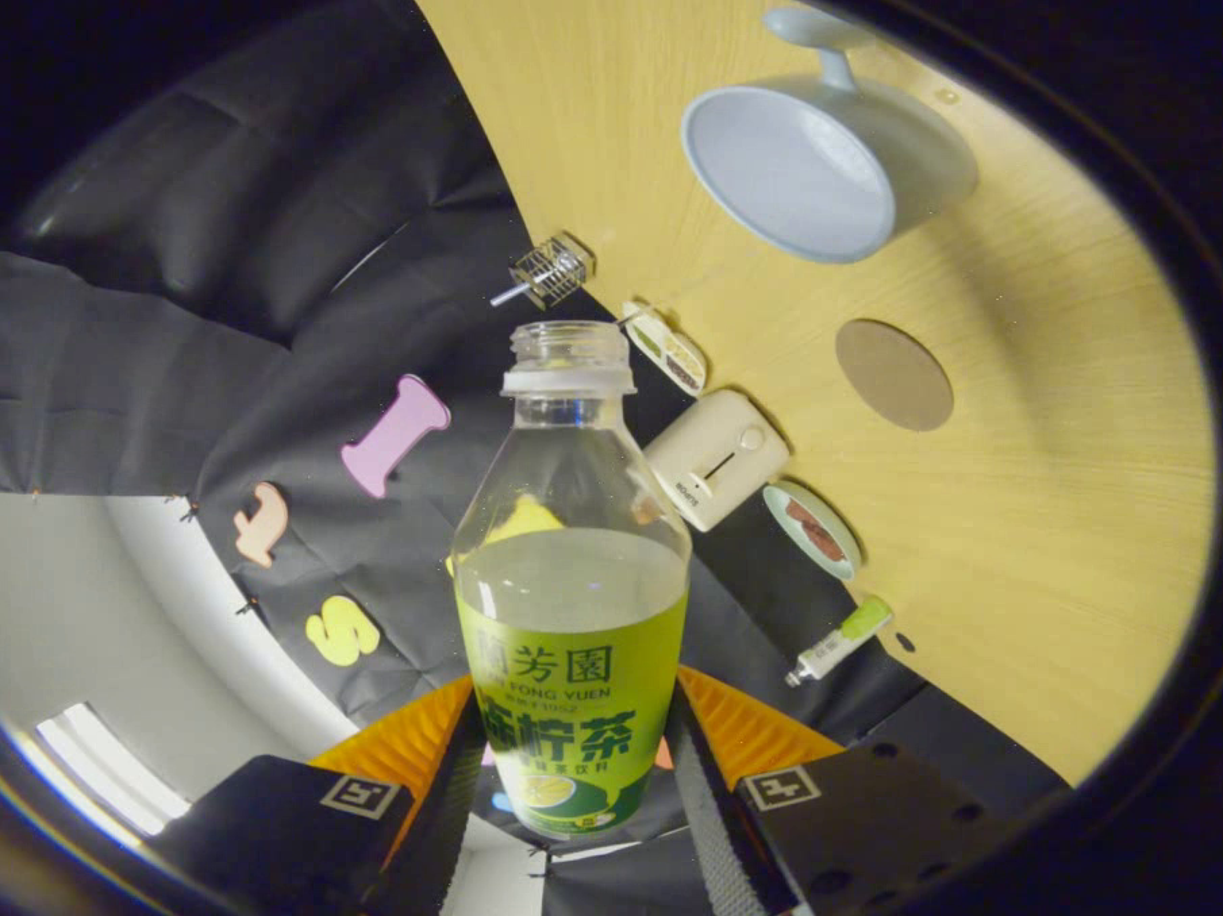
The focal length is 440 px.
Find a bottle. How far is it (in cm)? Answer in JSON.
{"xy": [572, 539], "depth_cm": 8.7}
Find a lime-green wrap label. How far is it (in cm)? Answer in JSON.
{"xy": [572, 688], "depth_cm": 8.6}
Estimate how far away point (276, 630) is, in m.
0.977
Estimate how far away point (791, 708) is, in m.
0.802
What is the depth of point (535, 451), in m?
0.094
